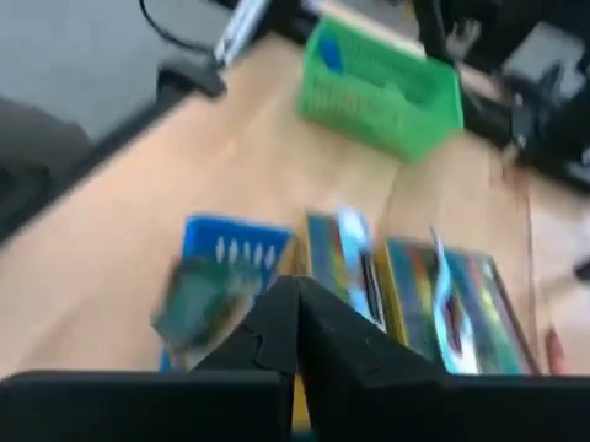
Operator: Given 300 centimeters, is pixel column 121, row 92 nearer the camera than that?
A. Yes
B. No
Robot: A
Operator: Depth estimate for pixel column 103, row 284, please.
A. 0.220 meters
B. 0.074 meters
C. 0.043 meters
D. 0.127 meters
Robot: A
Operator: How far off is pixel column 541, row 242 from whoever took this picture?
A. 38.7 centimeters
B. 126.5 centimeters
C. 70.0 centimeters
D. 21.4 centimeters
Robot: A
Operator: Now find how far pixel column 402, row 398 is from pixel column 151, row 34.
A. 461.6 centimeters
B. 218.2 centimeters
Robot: B
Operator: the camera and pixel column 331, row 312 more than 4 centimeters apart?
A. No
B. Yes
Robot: B
